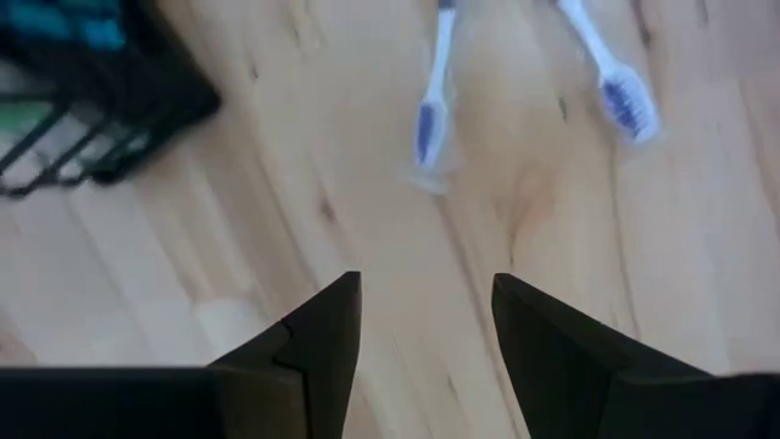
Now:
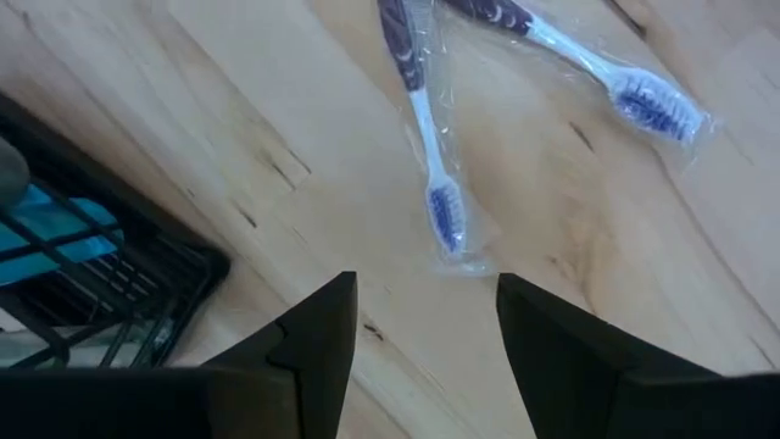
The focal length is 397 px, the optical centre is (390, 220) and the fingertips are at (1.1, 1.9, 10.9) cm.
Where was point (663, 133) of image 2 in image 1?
[624, 128]
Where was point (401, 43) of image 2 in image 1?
out of view
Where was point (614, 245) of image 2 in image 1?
[551, 208]
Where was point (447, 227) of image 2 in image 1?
[425, 139]
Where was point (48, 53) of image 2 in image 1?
out of view
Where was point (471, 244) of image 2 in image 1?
[438, 163]
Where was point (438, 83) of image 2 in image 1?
[467, 11]
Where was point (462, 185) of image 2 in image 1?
[450, 111]
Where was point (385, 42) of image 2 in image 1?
out of view
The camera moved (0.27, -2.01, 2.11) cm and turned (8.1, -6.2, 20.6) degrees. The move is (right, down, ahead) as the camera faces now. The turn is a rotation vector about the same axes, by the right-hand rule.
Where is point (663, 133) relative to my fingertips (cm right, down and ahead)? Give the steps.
Same point in image 1: (624, 128)
Lens distortion: small
Without the rotation = (624, 128) rotated by (-8.1, 6.2, -20.6) degrees = (634, 95)
Disparity in y = 95 − 133 = -38 px
Pixels from centre = 95 − 220 = -125 px
Depth = (focal length × move down − pixels from centre × move ahead) ÷ disparity = (397 × (-2.01) − (-125) × 2.11) ÷ (-38) = (-797.97 − (-263.75)) ÷ (-38) = -534.22 ÷ (-38) = 14.1 cm
Right of the camera = (x − centre x) × depth ÷ focal length = (663 − 390) × 14.1 ÷ 397 = 9.7 cm
Down from the camera = (y − centre y) × depth ÷ focal length = (133 − 220) × 14.1 ÷ 397 = -3.1 cm
Offset = (right, down, depth) − fingertips = (9.7, -3.1, 14.1) − (1.1, 1.9, 10.9) = (8.6, -5.0, 3.2) cm
Would the fingertips close on that exact spot? no
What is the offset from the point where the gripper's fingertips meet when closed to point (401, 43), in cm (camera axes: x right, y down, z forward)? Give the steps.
Same point in image 1: out of view, so can't triangulate
Estimated depth ≈ 15.0 cm
Right of the camera = (x − centre x) × depth ÷ focal length = (401 − 390) × 15.0 ÷ 397 = 0.4 cm
Down from the camera = (y − centre y) × depth ÷ focal length = (43 − 220) × 15.0 ÷ 397 = -6.7 cm
Offset = (right, down, depth) − fingertips = (0.4, -6.7, 15.0) − (1.1, 1.9, 10.9) = (-0.7, -8.6, 4.1) cm
Would the fingertips close on that exact spot? no
